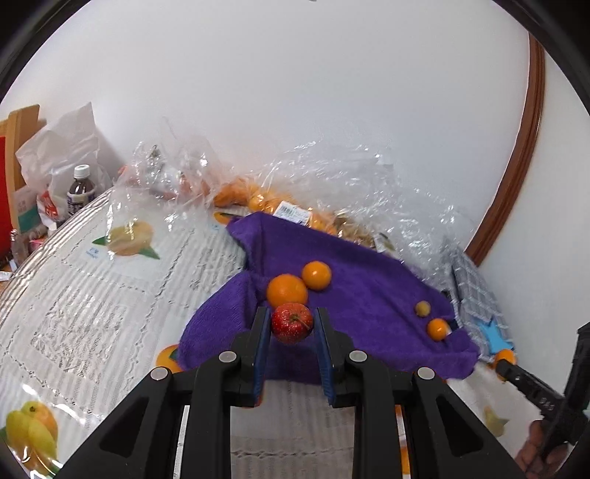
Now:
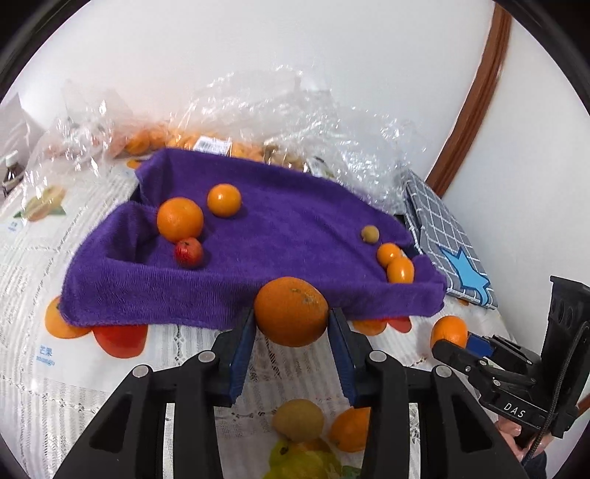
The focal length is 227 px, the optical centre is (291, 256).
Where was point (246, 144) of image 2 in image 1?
[323, 214]
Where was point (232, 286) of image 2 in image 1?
hidden
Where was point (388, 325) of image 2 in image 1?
hidden
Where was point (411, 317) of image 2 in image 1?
[450, 379]
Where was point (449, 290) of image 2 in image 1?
[480, 357]
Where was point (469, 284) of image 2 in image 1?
[496, 351]
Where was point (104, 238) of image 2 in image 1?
[232, 305]
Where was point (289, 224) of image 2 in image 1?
[362, 299]
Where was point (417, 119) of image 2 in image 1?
[463, 192]
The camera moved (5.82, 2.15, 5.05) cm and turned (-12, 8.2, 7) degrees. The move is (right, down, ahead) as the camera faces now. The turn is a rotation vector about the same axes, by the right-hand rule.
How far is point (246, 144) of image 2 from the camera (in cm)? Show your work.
In image 1: (323, 214)
Lens distortion: too large to triangulate
Estimated depth ≈ 32.7 cm
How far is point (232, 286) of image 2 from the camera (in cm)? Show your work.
In image 1: hidden, so can't triangulate
Estimated depth ≈ 13.0 cm
